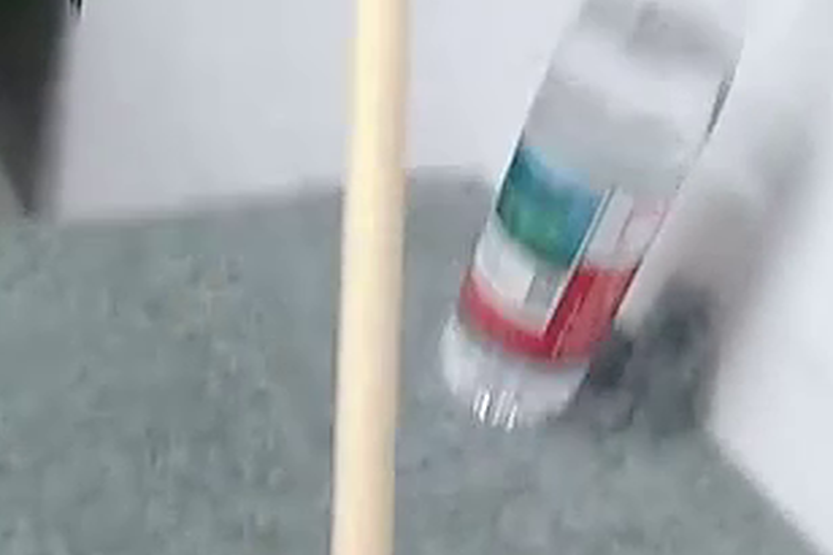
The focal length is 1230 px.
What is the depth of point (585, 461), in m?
0.499
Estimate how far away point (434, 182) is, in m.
0.617
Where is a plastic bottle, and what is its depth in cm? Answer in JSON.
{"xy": [636, 87], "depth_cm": 40.7}
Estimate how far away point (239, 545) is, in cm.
43.0
